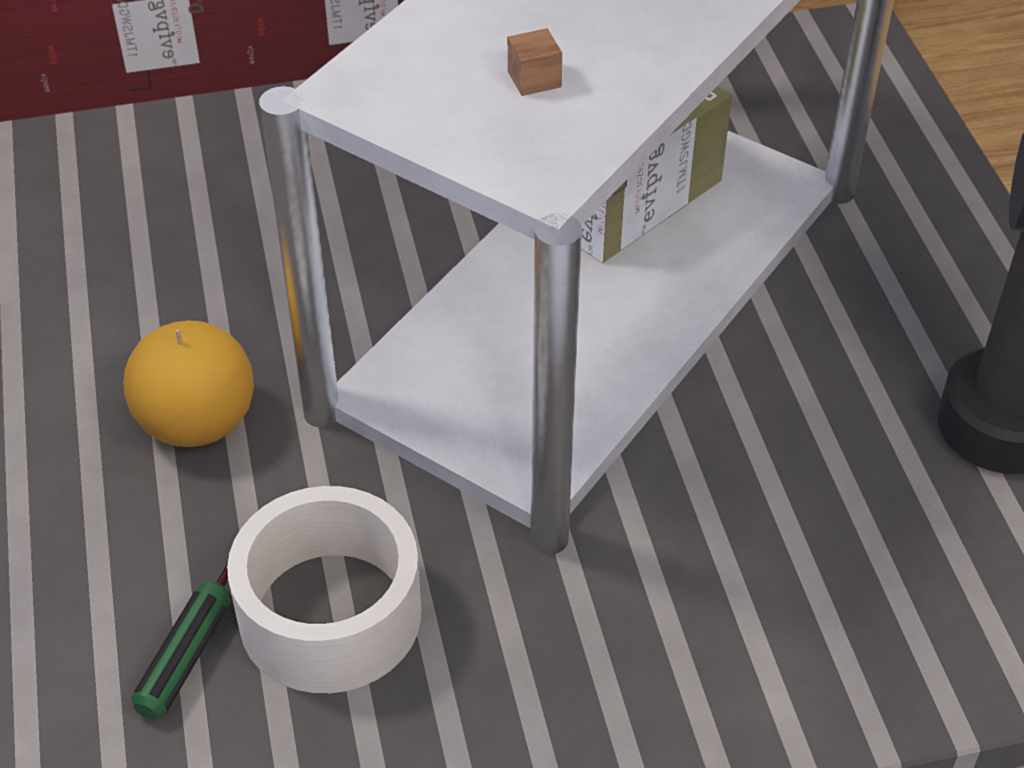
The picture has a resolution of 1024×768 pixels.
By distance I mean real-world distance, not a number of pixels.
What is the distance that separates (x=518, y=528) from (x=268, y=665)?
0.158 meters

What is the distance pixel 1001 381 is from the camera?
0.902 metres

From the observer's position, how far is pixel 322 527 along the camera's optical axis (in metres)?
0.877

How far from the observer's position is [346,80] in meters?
0.803

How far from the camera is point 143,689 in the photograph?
81.9 centimetres

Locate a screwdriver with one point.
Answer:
[181, 648]

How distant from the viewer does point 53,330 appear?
3.303 ft

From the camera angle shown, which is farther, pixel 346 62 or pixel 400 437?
pixel 400 437

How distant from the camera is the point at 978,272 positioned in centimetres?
104.0

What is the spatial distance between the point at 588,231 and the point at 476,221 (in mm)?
88

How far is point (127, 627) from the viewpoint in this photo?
865mm

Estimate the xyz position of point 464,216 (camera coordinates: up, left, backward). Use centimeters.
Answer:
(10.8, 3.1, -107.5)

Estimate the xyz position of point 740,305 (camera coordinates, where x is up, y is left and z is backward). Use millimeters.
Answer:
(48, -139, -1015)

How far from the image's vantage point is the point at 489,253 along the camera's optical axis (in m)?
1.033

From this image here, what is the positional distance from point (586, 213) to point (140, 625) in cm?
32.4

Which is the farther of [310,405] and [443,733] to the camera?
[310,405]

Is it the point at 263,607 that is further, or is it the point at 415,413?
the point at 415,413

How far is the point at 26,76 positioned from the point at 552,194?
747mm
